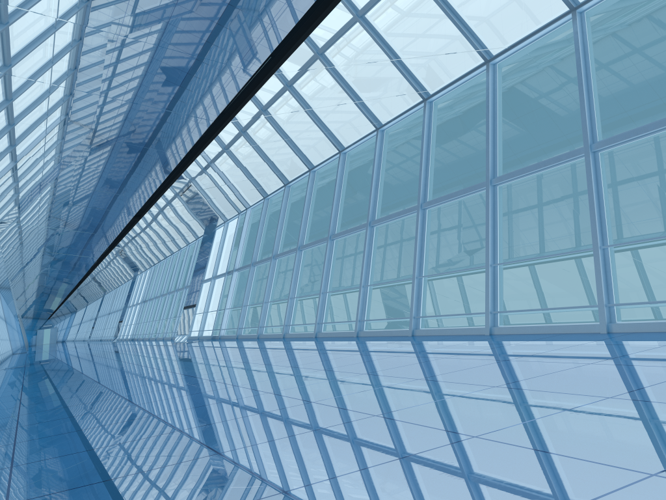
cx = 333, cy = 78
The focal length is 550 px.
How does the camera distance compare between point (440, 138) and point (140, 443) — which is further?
point (440, 138)

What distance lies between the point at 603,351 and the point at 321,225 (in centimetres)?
3330

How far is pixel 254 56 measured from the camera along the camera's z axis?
22.3 feet

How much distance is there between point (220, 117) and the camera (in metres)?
8.97

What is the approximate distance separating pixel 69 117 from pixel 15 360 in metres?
12.6

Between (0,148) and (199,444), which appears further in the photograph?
(0,148)

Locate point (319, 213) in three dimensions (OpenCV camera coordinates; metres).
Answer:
(-0.97, 9.35, 38.01)

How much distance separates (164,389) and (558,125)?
2067 inches

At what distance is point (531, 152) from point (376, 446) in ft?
170

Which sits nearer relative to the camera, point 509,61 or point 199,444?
point 199,444

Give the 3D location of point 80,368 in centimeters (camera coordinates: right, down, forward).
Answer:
(-561, 645, 1223)

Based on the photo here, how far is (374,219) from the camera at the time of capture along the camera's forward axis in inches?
487

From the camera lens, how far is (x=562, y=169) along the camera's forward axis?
5137cm

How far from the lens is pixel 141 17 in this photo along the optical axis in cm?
613

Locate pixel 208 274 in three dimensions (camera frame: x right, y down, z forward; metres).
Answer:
(-4.62, 7.27, 20.43)

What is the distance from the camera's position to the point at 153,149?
10.1m

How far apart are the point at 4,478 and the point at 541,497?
2926mm

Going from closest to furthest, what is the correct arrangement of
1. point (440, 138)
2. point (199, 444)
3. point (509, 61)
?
point (199, 444)
point (440, 138)
point (509, 61)

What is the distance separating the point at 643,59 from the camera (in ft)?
185

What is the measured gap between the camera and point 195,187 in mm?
13600

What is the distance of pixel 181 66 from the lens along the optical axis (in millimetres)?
7126

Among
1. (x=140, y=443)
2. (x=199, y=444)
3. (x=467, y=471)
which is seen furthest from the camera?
(x=140, y=443)

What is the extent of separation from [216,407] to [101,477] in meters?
1.91
